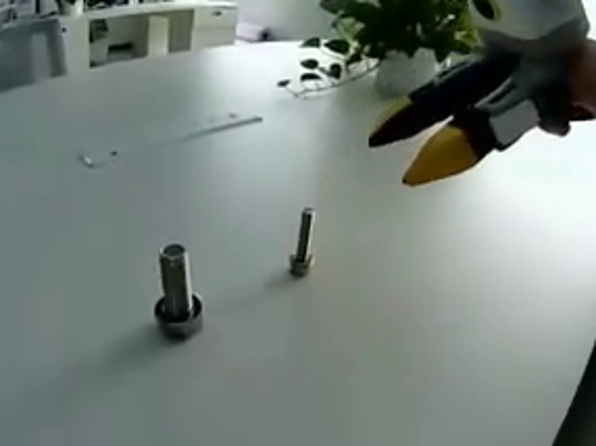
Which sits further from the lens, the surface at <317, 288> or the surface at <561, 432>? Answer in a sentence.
The surface at <317, 288> is further away.
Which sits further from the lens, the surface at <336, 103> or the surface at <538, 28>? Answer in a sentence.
The surface at <336, 103> is further away.
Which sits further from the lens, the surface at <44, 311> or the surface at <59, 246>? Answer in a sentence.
The surface at <59, 246> is further away.
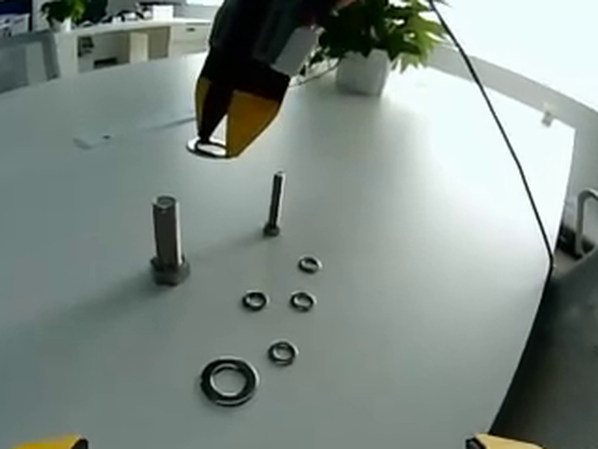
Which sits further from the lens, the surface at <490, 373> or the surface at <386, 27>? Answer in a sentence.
The surface at <386, 27> is further away.
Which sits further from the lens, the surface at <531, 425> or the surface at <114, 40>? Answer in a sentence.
The surface at <114, 40> is further away.
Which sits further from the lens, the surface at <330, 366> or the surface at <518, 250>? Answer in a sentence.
The surface at <518, 250> is further away.
